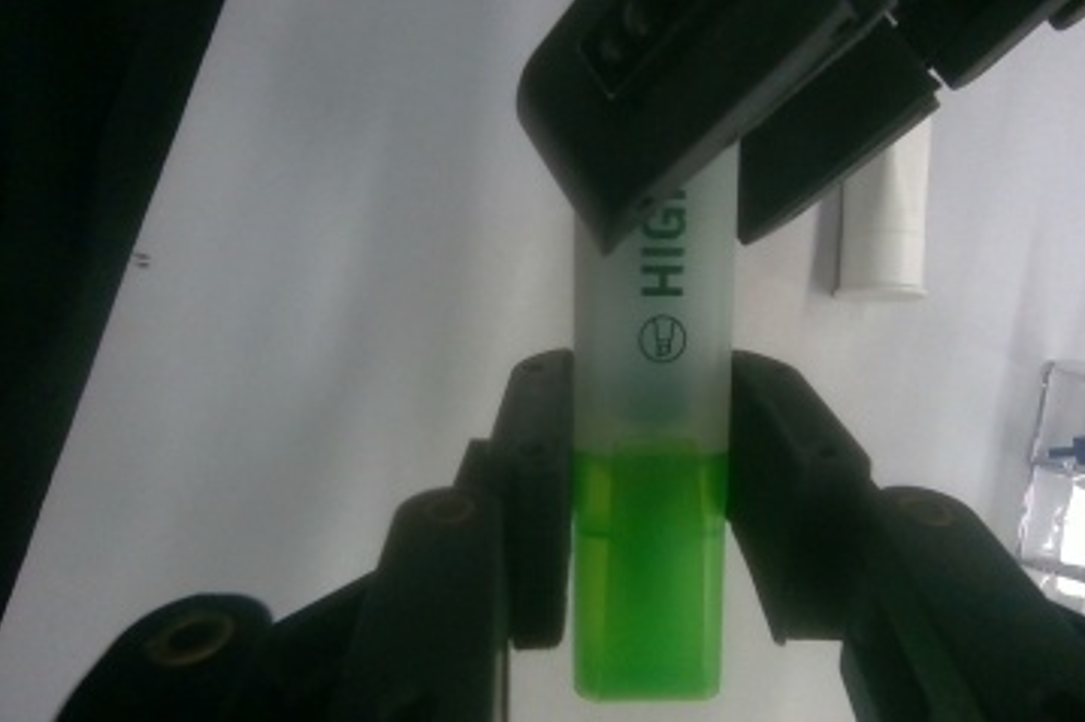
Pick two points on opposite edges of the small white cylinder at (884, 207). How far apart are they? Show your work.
Actual span ~ 2.5 cm
Endpoints: (842, 206), (927, 210)
Span in the image = sqrt((927 - 842)**2 + (210 - 206)**2) = 85 px
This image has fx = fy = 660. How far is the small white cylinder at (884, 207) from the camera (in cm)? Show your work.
Distance = focal length * actual span / span in the image = 660 * 2.5 / 85 = 19.4 cm
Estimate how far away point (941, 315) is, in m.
0.240
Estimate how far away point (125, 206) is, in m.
0.128
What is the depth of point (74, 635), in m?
0.127
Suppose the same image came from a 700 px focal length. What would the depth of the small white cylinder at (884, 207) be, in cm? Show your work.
Distance = focal length * actual span / span in the image = 700 * 2.5 / 85 = 20.6 cm
